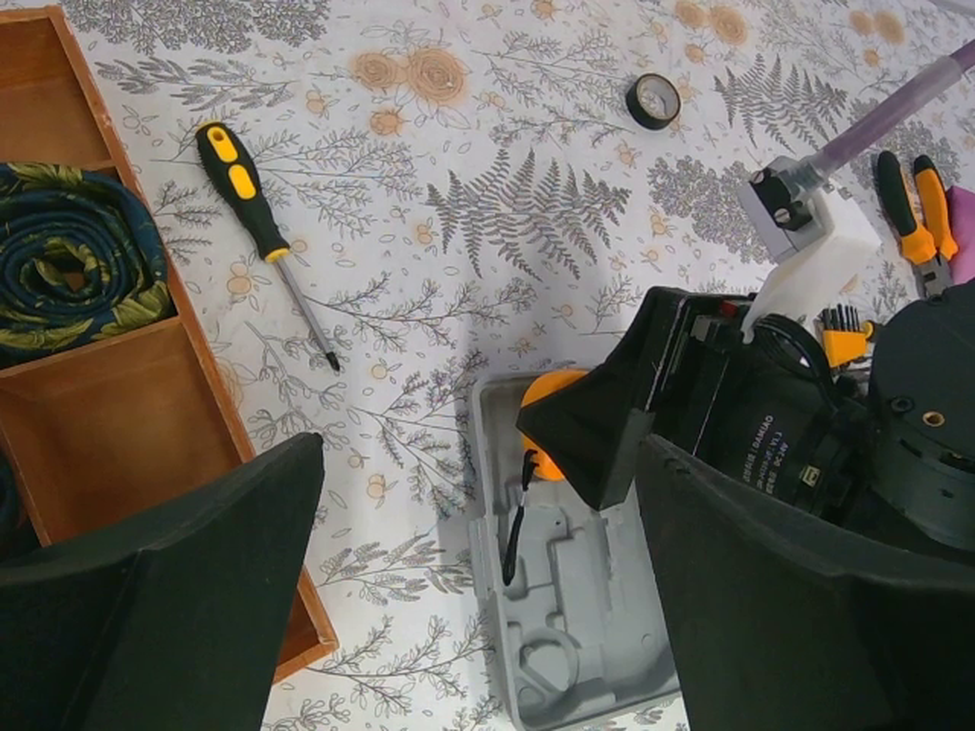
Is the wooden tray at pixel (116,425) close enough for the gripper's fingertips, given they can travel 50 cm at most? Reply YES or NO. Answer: YES
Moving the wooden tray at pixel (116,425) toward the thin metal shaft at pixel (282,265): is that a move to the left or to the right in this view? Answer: right
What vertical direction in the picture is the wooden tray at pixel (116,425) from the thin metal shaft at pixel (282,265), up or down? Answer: down
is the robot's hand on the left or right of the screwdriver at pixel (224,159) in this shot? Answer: right
